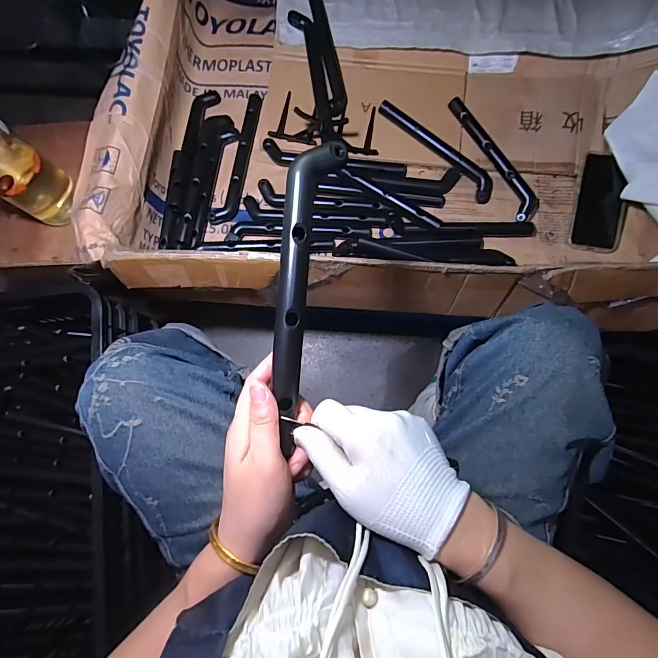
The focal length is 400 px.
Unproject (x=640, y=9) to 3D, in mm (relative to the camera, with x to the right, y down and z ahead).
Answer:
(469, -480, 595)

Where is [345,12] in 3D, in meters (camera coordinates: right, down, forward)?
(0.029, -0.553, 0.691)

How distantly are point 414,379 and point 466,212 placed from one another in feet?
1.23

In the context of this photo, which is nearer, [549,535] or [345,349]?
[549,535]

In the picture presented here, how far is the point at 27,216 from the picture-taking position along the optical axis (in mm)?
675

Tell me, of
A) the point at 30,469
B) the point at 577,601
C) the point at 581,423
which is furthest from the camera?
the point at 30,469

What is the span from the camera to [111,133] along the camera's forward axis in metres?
0.57

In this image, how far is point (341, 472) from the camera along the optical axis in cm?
28.3

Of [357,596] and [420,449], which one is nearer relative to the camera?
[357,596]

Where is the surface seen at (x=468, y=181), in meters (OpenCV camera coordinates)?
(0.246, -0.259, 0.695)

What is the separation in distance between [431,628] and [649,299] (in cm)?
56.8

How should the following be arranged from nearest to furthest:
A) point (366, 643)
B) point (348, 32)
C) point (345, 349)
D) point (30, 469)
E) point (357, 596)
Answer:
1. point (366, 643)
2. point (357, 596)
3. point (30, 469)
4. point (348, 32)
5. point (345, 349)

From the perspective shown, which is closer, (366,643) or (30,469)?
(366,643)

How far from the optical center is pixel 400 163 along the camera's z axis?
690 millimetres

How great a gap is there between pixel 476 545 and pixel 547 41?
2.511 ft

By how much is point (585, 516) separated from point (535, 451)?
13.29 inches

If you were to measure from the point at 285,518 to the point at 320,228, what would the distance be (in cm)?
49.2

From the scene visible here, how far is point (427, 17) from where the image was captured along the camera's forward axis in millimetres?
678

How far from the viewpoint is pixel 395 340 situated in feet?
2.90

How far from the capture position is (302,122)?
2.267 ft

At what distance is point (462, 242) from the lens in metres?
0.66

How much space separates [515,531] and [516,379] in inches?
7.29

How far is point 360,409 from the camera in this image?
0.985 feet
